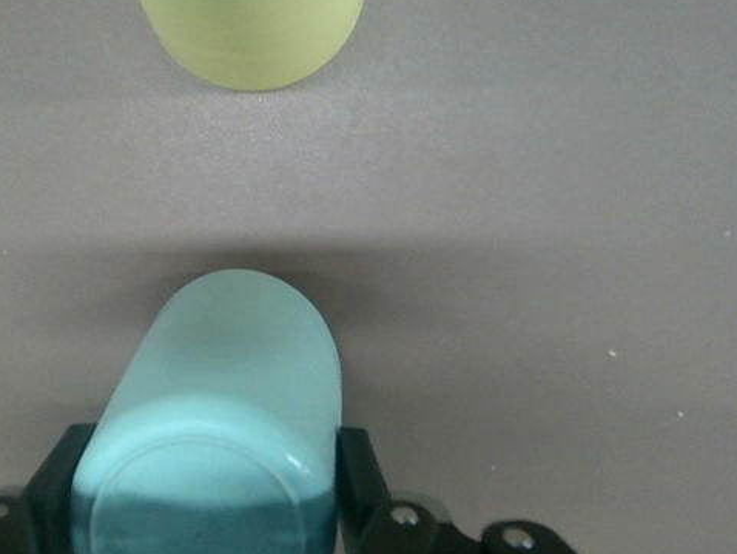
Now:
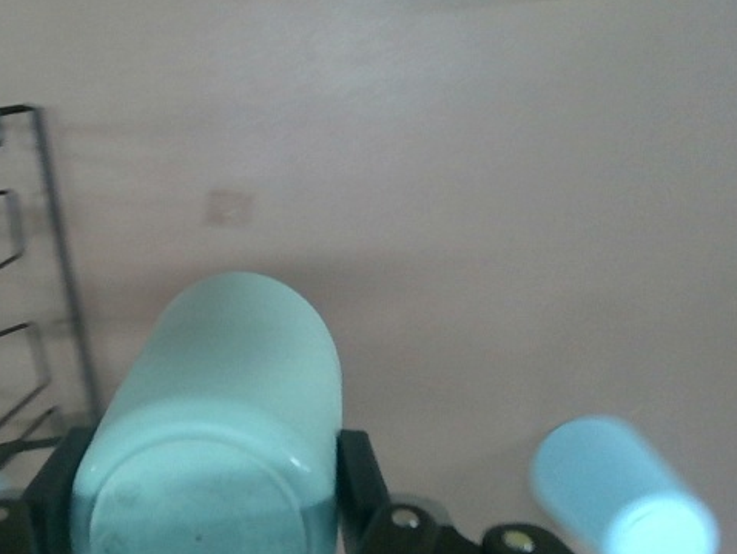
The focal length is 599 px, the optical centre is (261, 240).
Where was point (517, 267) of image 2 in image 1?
hidden
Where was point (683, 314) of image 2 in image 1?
out of view
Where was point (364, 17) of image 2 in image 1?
out of view
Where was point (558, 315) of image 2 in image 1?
out of view
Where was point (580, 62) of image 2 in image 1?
[250, 215]
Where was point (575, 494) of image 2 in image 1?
out of view
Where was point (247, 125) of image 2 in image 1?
out of view
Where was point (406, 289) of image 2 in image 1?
out of view
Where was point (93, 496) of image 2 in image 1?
moved
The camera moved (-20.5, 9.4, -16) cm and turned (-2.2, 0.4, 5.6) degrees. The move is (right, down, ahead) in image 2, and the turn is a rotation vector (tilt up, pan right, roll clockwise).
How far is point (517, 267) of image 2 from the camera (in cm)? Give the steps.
Same point in image 1: hidden, so can't triangulate
Depth by eye ≈ 38.7 cm
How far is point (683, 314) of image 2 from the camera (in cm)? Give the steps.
Same point in image 1: out of view, so can't triangulate
Depth by eye ≈ 38.6 cm
